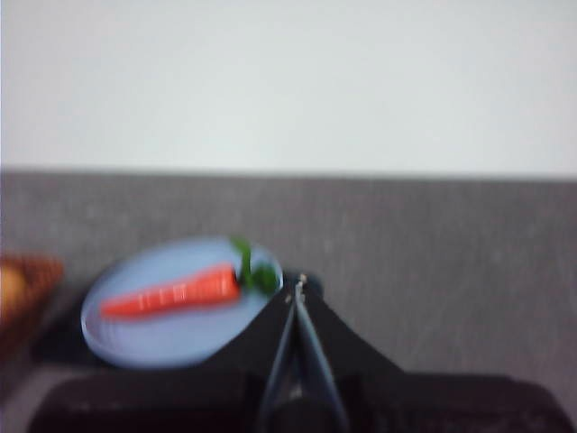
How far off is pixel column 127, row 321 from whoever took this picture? 0.418m
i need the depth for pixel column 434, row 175 0.774m
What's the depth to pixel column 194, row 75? 0.771m
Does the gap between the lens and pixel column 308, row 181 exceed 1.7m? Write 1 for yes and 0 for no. 0
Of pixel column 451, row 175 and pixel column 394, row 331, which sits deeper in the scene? Pixel column 451, row 175
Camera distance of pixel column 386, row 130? 0.751m
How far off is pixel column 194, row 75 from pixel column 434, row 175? 0.492m
